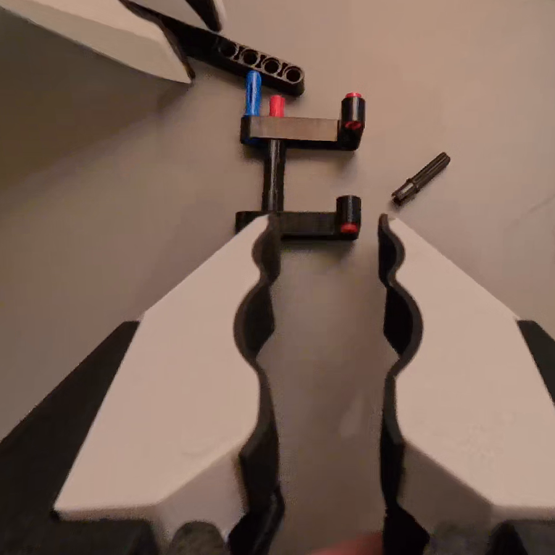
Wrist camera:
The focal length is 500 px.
Q: For this image, determine the depth of the loose black pin near 421,177. [cm] Reply in plain English.
A: The z-distance from the camera to the loose black pin near 421,177 is 15.7 centimetres.
Q: Distance between the surface at 470,298 and the loose black pin near 421,177 please
[cm] Reply in plain English.
A: The real-world distance between the surface at 470,298 and the loose black pin near 421,177 is approximately 7.2 centimetres.
Q: what depth is the surface at 470,298 at
[cm] Reply in plain English.
A: The surface at 470,298 is at a depth of 9.6 centimetres.
Q: Along the viewing direction, how far away is the surface at 212,386? [cm] Reply in plain English.
A: From where the picture was taken, the surface at 212,386 is about 8.1 centimetres away.
